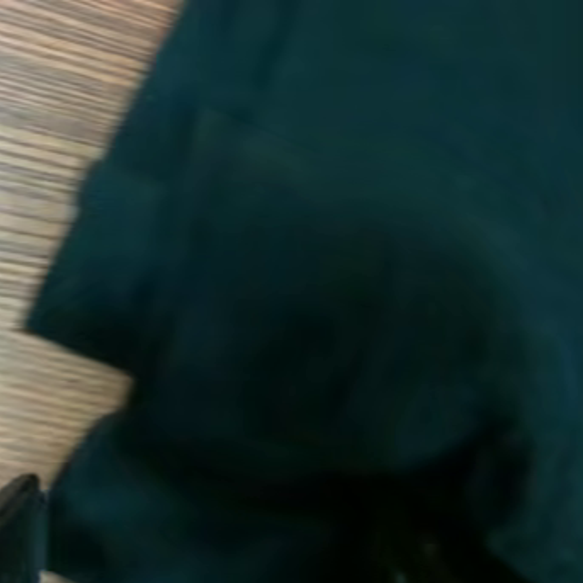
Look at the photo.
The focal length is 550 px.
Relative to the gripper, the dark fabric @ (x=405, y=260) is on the right.
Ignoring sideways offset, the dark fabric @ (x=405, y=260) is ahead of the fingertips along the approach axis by 60 millimetres.
